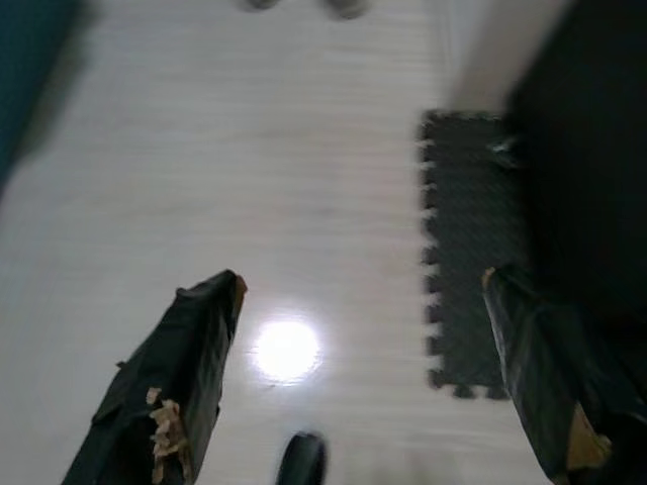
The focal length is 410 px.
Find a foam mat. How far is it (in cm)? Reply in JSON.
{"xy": [469, 252], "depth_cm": 72.6}
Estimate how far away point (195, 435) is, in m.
0.07
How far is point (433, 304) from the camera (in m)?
0.70
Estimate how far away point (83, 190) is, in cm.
81.2
